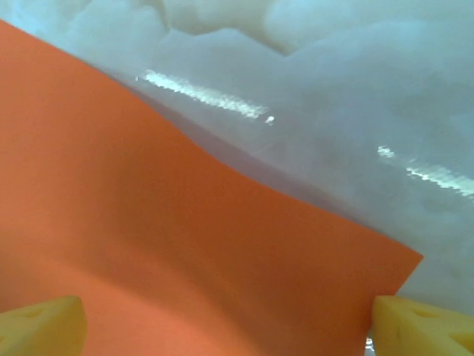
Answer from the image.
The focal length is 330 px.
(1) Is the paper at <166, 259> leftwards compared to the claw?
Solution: yes
